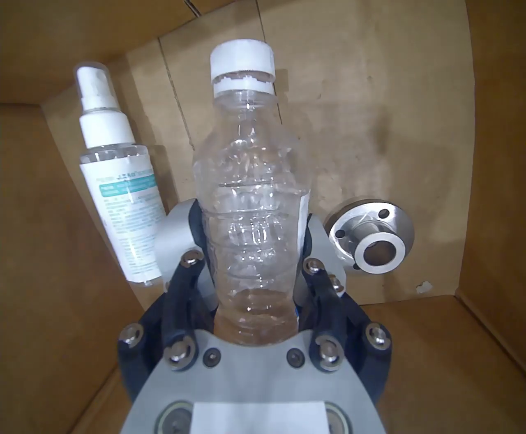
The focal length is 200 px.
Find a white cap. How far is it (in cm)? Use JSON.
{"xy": [238, 54], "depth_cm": 8.0}
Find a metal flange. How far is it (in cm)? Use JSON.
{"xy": [371, 248], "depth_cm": 13.4}
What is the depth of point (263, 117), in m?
0.09
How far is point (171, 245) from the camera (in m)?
0.10
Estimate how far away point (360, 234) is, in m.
0.13
